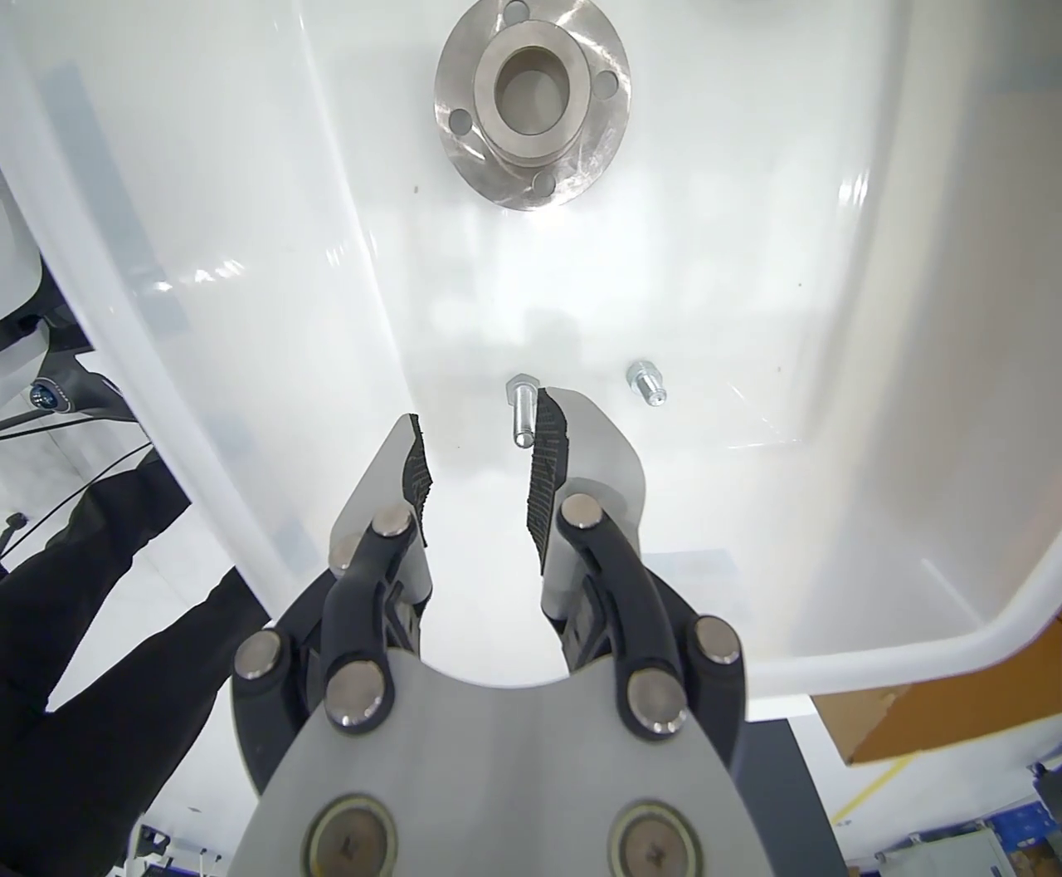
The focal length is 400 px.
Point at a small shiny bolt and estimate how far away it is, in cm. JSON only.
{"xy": [643, 375], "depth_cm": 15.6}
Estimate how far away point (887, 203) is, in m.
0.124
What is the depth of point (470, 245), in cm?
14.1
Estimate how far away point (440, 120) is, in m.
0.115
